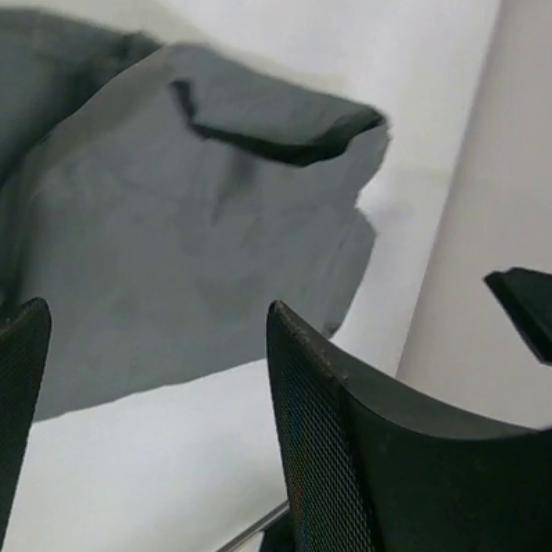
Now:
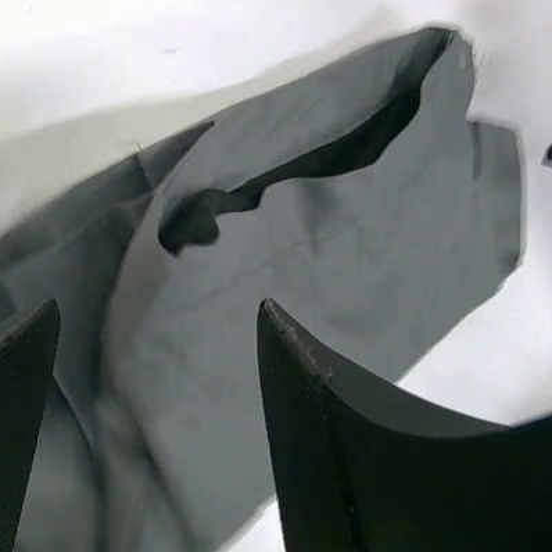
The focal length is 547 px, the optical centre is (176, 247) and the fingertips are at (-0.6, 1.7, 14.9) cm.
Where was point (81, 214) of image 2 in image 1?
[62, 44]
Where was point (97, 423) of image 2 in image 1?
out of view
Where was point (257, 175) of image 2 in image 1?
[208, 123]
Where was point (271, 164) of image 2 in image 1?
[220, 123]
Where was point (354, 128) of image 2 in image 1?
[287, 143]
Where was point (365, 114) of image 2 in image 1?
[299, 139]
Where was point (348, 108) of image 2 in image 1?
[294, 123]
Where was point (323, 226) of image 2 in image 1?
[232, 200]
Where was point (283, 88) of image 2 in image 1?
[256, 73]
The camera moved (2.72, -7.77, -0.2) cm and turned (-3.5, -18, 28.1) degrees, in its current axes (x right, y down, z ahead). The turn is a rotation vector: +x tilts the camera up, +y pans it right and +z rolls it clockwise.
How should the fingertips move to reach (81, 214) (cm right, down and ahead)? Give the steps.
Match in image 1: (62, 44)
Lens distortion: small
Without the rotation = (62, 44) rotated by (3.5, 18, -28.1) degrees = (140, 52)
Parallax in y = 52 − 214 = -162 px
Pixels from centre = 52 − 247 = -195 px
Depth = (focal length × move down − pixels from centre × move ahead) / parallax = (547 × (-7.77) − (-195) × (-0.2)) / (-162) = (-4250.19 − 39) / (-162) = -4289.19 / (-162) = 26.5 cm
Right of the camera = (x − centre x) × depth / focal length = (81 − 176) × 26.5 / 547 = -4.6 cm
Down from the camera = (y − centre y) × depth / focal length = (214 − 247) × 26.5 / 547 = -1.6 cm
From the fingertips = (right, down, depth) − fingertips = (-4.6, -1.6, 26.5) − (-0.6, 1.7, 14.9) = (-4.0, -3.3, 11.6) cm
Would closing now pinch that exact spot? no
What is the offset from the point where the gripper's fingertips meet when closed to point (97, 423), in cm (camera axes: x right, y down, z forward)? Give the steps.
Match in image 1: out of view, so can't triangulate
Estimated depth ≈ 24.5 cm
Right of the camera = (x − centre x) × depth / focal length = (97 − 176) × 24.5 / 547 = -3.5 cm
Down from the camera = (y − centre y) × depth / focal length = (423 − 247) × 24.5 / 547 = 7.9 cm
From the fingertips = (right, down, depth) − fingertips = (-3.5, 7.9, 24.5) − (-0.6, 1.7, 14.9) = (-2.9, 6.2, 9.6) cm
Would closing now pinch that exact spot? no
